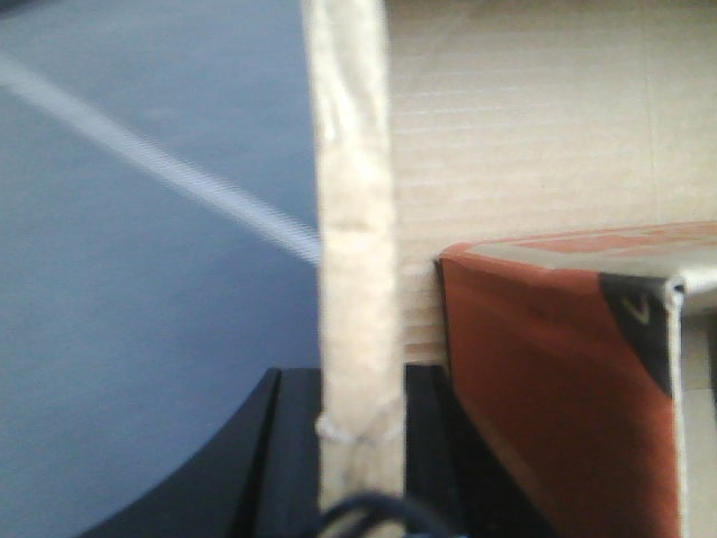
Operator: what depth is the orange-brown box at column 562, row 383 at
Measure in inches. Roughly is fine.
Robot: Its depth is about 5in.
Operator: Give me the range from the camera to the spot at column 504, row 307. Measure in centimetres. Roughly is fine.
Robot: That's 14cm.
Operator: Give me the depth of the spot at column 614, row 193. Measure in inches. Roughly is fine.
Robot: It's roughly 10in from the lens.
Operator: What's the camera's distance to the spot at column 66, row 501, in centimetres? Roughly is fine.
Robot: Maybe 46cm.
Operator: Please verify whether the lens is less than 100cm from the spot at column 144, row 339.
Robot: Yes.
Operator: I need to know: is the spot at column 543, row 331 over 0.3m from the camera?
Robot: No.
